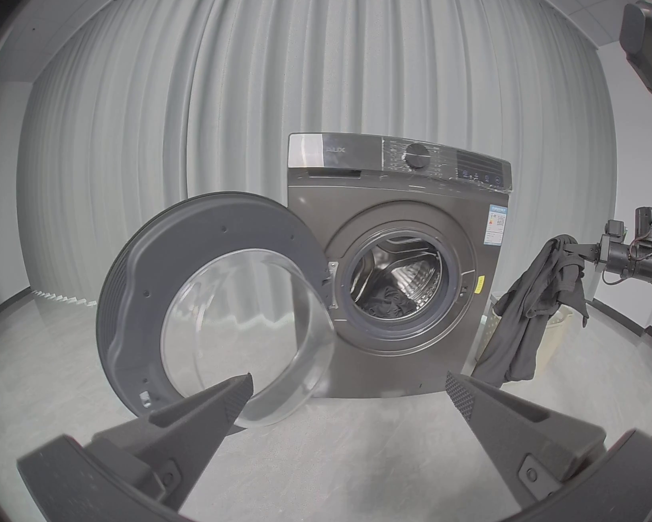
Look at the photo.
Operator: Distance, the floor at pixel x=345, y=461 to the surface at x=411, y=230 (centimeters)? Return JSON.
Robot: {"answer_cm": 68.9}
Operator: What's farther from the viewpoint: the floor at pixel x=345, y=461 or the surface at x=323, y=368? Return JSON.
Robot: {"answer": "floor at pixel x=345, y=461"}
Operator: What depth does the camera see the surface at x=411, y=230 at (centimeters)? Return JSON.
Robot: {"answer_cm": 48.8}
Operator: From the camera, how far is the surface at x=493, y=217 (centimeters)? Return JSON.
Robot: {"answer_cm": 45.3}
